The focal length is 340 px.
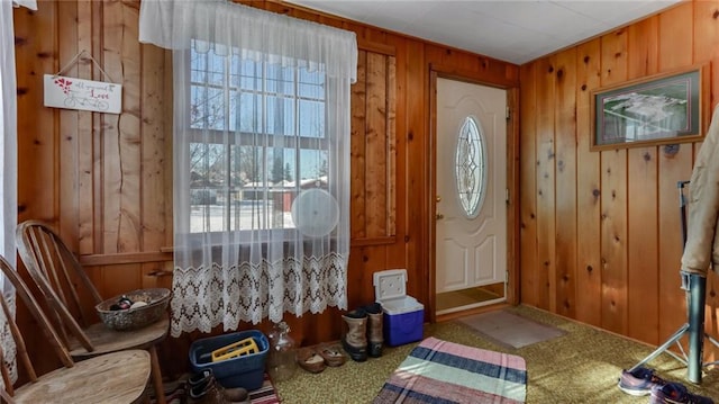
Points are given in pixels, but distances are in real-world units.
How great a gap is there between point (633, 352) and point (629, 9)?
223 cm

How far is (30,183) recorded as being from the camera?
164 centimetres

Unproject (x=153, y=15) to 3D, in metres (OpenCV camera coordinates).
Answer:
(-1.05, -0.95, 1.74)

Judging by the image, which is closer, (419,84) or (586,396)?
(586,396)

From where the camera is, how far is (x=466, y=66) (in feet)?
9.59

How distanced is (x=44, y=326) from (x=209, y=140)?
1049 mm

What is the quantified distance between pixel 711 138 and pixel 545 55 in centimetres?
154

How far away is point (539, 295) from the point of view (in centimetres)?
309

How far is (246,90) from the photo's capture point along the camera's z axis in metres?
1.93

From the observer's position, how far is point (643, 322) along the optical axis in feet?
7.79

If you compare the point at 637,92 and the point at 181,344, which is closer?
the point at 181,344

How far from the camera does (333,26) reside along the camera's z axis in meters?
2.32

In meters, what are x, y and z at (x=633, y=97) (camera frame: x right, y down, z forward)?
(1.91, -0.73, 2.39)

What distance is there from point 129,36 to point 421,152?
1976mm

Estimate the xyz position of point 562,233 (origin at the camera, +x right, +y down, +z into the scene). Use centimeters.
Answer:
(171, 27, 288)

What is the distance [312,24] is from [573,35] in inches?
77.0

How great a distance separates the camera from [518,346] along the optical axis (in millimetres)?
2365

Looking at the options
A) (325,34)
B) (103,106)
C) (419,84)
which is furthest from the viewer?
(419,84)

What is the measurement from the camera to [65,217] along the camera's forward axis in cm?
171

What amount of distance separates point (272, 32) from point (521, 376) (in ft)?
8.05

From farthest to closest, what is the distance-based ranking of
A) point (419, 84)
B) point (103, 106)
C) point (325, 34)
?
1. point (419, 84)
2. point (325, 34)
3. point (103, 106)

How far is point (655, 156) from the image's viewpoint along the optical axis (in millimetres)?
2283

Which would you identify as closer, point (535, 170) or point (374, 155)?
point (374, 155)
